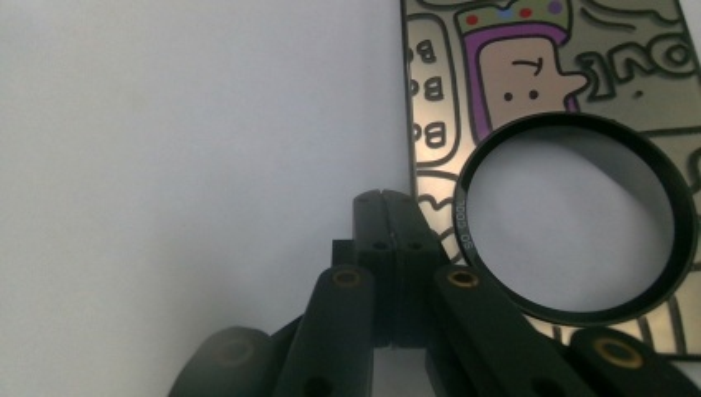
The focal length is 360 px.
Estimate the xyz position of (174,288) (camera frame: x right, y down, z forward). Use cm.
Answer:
(-6.0, 3.1, 12.3)

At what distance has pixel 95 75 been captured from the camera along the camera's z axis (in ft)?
0.52

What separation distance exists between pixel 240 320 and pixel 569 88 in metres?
0.12

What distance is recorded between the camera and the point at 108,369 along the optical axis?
4.75 inches

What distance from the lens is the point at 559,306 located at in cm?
8.7

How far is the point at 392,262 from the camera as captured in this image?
0.245 ft

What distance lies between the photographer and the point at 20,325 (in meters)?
0.13

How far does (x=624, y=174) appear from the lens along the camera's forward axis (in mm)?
89

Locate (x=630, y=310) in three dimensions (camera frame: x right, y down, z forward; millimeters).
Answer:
(64, 26, 81)

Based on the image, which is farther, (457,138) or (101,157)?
(101,157)

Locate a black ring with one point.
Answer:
(500, 277)

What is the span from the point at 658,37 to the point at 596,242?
74mm

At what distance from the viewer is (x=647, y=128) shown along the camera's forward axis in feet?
0.29

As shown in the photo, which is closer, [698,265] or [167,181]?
[698,265]

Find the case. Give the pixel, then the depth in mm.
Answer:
[629, 75], 111 mm

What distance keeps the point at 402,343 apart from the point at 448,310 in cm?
2.1

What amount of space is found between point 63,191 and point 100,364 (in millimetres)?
71

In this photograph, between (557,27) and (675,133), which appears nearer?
(675,133)

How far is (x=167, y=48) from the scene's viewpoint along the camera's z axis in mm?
153
